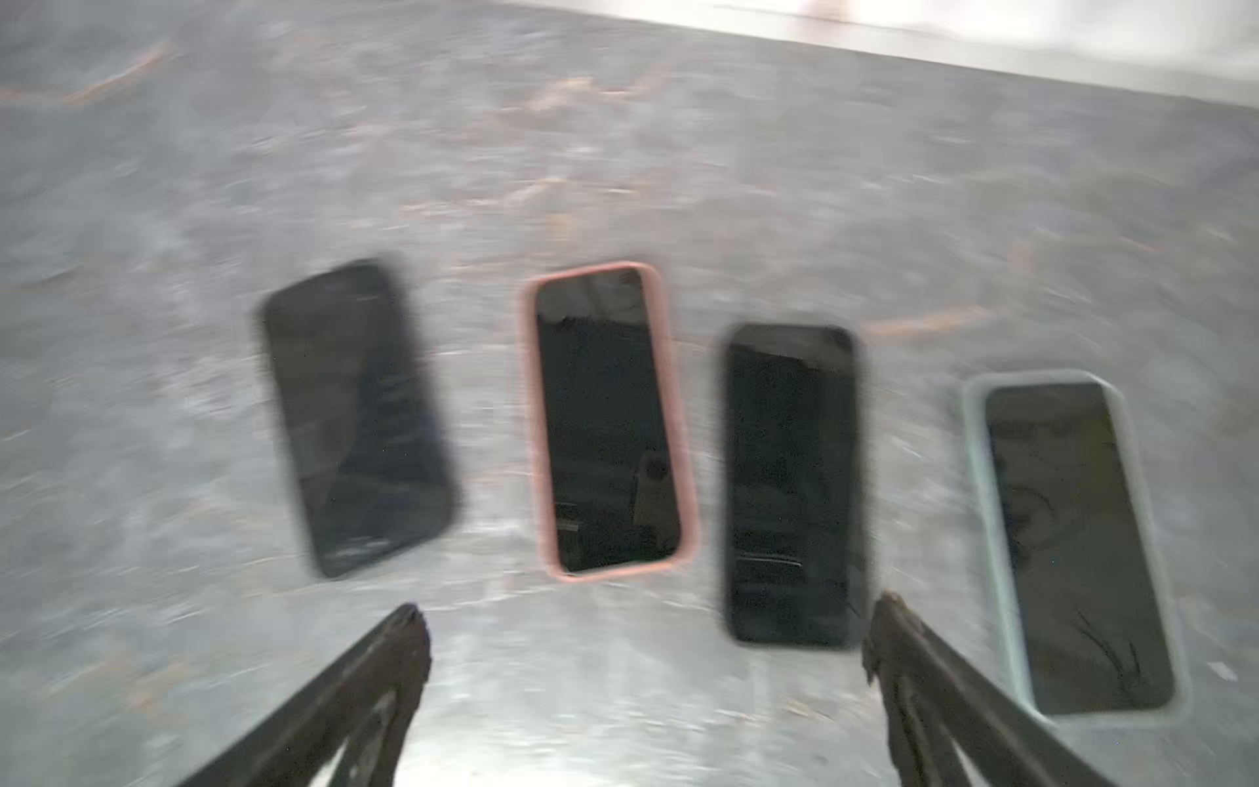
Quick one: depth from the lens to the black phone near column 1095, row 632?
Somewhere near 20.8cm.
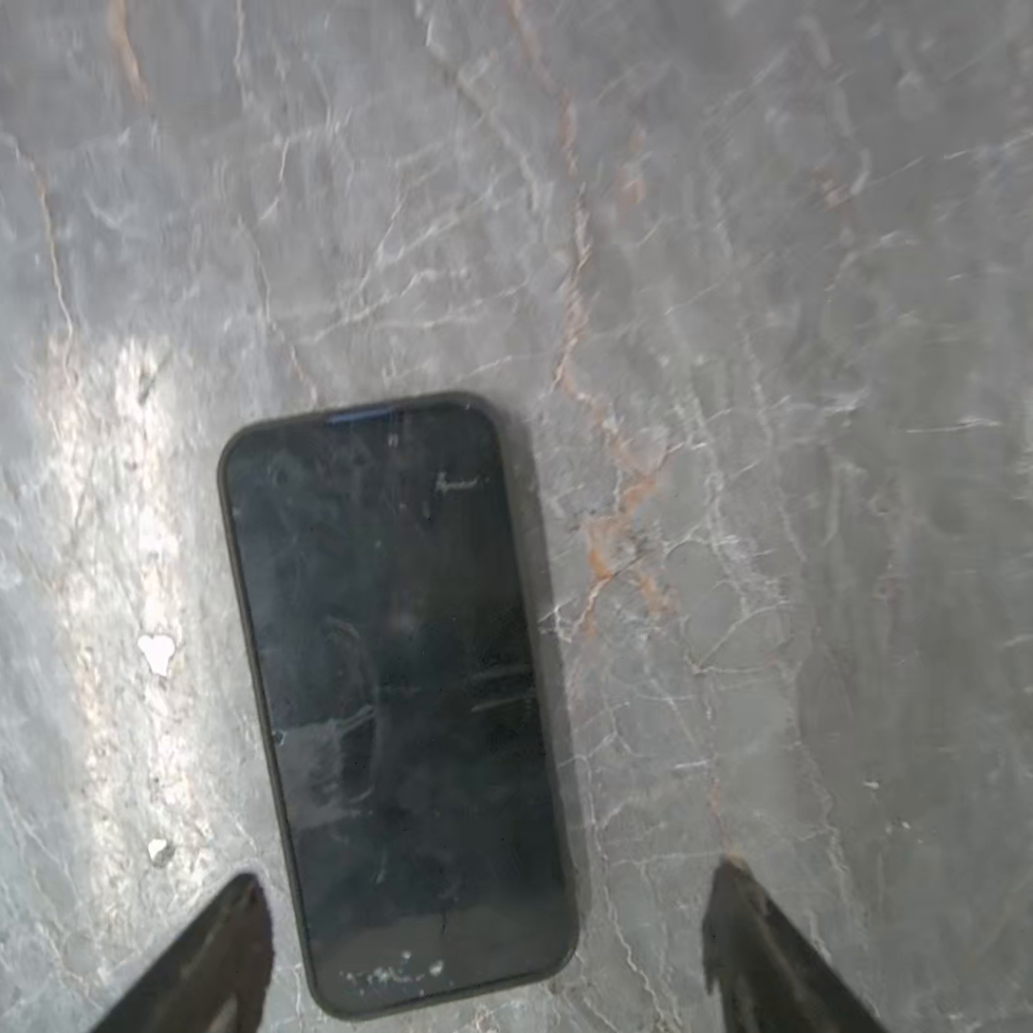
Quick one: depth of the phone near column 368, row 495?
Somewhere near 16.5cm.
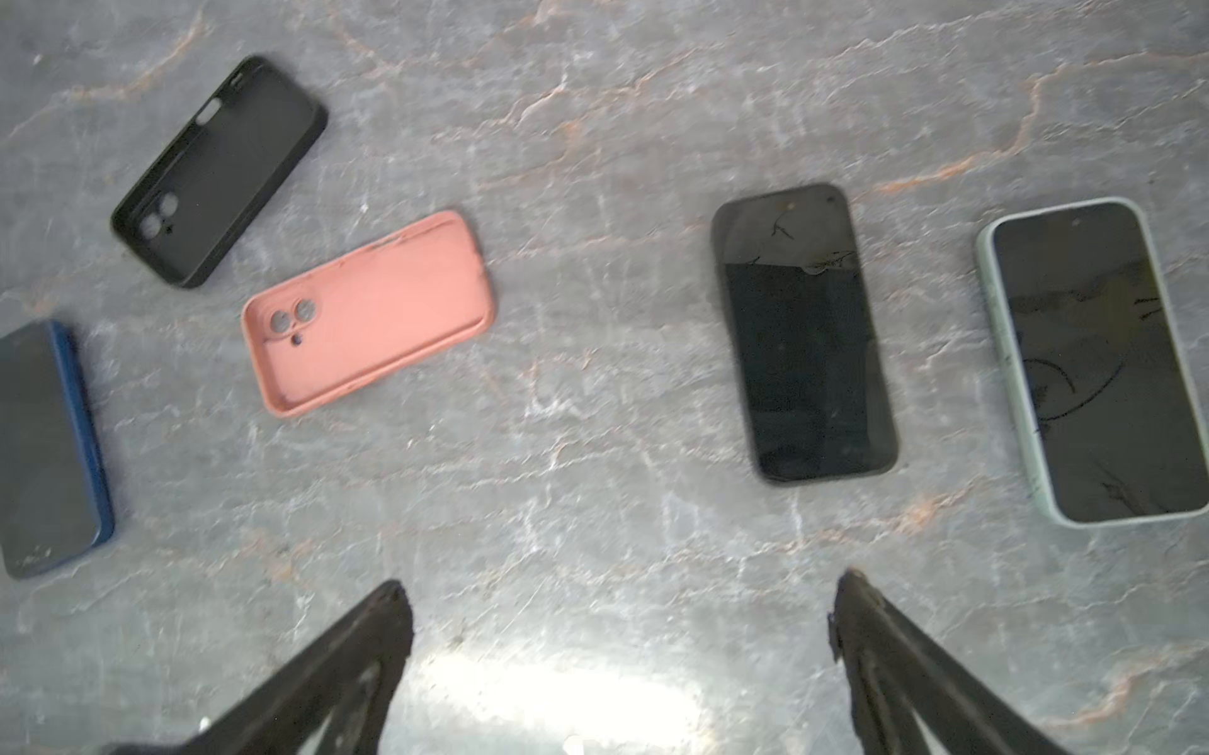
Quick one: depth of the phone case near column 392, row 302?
Somewhere near 26.5cm.
